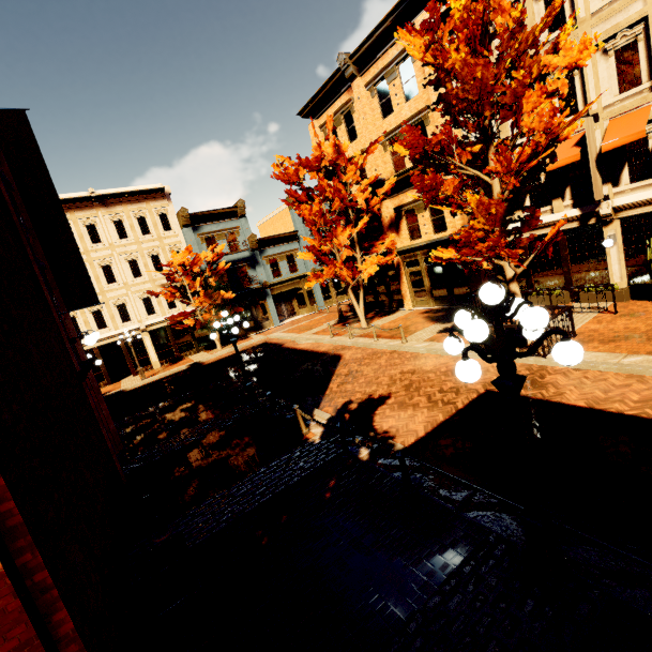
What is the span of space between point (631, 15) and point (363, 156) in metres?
10.6

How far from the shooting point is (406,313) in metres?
21.5

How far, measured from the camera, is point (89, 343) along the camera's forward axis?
9205mm

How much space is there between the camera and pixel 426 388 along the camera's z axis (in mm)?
10617

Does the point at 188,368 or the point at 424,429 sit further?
the point at 188,368

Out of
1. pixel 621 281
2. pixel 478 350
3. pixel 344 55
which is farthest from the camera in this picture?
pixel 344 55

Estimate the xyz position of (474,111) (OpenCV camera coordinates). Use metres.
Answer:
(4.05, -5.84, 9.31)

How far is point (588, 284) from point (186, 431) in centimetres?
1690

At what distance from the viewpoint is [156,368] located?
26.9m

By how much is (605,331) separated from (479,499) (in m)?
8.49

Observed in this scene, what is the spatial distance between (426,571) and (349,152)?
22.9 m

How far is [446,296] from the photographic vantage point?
19849mm

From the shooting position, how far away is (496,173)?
9.43m

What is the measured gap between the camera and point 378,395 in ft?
36.2

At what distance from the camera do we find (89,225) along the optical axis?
24577 millimetres

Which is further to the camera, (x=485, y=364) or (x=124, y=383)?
(x=124, y=383)

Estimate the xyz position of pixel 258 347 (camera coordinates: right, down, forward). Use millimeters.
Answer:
(-4875, 1541, 24648)

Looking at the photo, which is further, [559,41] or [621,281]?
[621,281]

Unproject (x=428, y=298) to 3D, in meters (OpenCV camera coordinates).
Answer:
(6.22, -1.69, 20.80)

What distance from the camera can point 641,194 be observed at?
11.9 metres

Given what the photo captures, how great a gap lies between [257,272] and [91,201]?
13036mm

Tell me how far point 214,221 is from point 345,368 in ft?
67.5

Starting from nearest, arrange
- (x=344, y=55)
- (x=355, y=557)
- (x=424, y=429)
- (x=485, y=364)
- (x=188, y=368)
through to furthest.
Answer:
(x=355, y=557)
(x=424, y=429)
(x=485, y=364)
(x=344, y=55)
(x=188, y=368)
